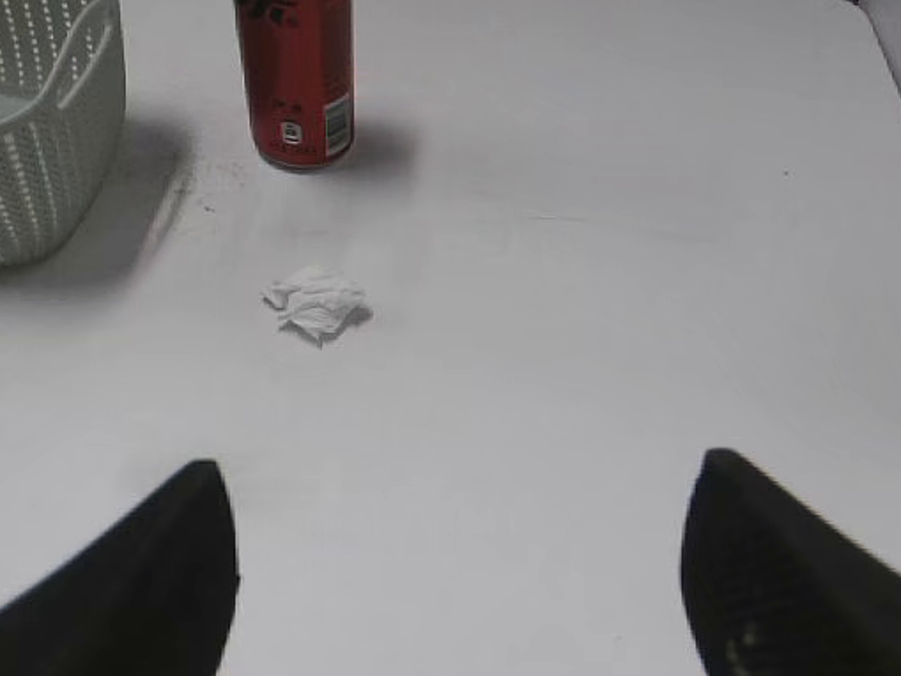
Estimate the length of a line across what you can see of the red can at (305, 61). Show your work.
Physical size: about 5.3 cm
Edges: (242, 63), (352, 61)
Size in the image = sqrt((352 - 242)^2 + (63 - 61)^2) = 110 px
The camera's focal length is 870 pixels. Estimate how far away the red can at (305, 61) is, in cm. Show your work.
Depth = focal length * physical size / size in the image = 870 * 5.3 / 110 = 41.9 cm
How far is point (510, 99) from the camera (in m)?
0.52
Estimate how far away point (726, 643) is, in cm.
10.7
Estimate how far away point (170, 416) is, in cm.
35.5
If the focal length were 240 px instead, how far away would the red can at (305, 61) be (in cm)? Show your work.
Depth = focal length * physical size / size in the image = 240 * 5.3 / 110 = 11.6 cm
